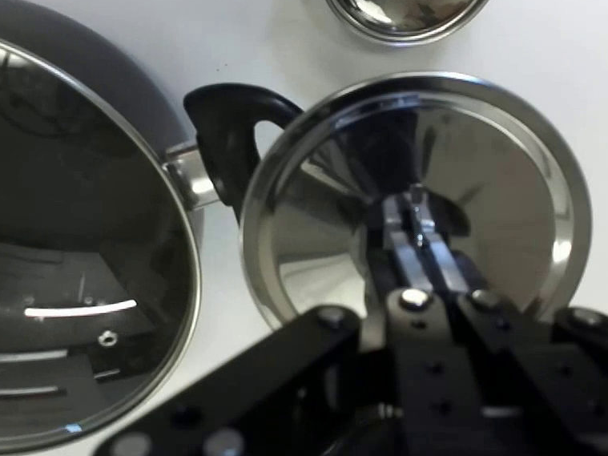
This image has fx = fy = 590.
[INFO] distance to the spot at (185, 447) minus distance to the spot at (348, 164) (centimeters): -9
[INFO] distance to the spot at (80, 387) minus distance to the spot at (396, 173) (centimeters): 19
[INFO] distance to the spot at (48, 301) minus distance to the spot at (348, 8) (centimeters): 9
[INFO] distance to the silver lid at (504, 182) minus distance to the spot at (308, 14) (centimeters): -17
